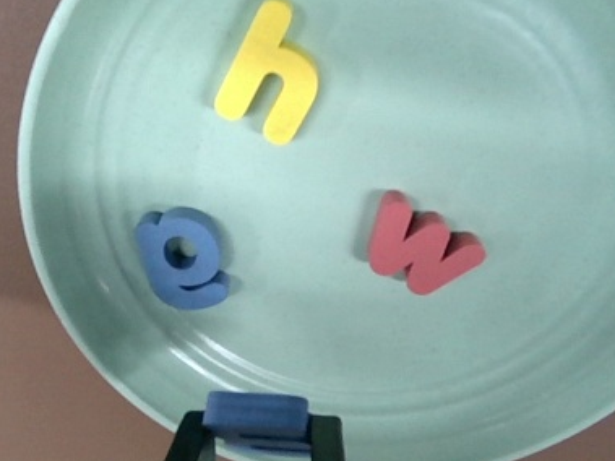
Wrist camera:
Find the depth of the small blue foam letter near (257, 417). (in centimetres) I'd say 14.2cm.
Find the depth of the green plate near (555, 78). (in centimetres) I'd say 17.0cm.
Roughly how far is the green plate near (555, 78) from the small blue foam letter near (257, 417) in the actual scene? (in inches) My estimate is 4.7in.
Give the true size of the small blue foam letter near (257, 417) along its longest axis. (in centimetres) Maybe 2.4cm.
